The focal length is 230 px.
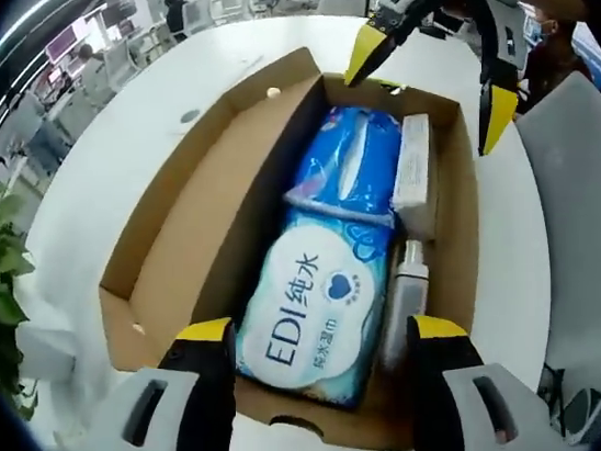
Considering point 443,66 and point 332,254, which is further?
point 443,66

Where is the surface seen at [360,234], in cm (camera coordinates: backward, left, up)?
(-16.5, -4.3, -0.6)

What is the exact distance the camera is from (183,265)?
152 mm

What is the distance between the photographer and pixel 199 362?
6.7cm

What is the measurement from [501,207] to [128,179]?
1.827 ft

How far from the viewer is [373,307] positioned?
5.37 inches

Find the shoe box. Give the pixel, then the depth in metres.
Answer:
(163, 261), 0.181 metres

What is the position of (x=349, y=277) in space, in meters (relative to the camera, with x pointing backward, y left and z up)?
(-0.142, -0.030, -0.033)

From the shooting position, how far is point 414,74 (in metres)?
0.35

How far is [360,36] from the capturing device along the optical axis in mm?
112

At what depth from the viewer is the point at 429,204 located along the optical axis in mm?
164

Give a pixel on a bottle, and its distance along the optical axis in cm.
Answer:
(403, 294), 16.2 cm

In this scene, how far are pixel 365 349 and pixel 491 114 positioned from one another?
0.17 m

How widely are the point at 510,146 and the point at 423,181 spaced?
282 millimetres

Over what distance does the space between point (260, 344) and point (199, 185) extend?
0.555 ft

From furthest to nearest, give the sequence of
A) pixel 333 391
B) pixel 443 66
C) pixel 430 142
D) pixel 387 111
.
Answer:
pixel 443 66, pixel 387 111, pixel 430 142, pixel 333 391

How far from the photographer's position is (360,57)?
118mm

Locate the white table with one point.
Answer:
(110, 151)

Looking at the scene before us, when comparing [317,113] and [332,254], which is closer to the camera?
[332,254]

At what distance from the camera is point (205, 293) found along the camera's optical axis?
0.13 metres
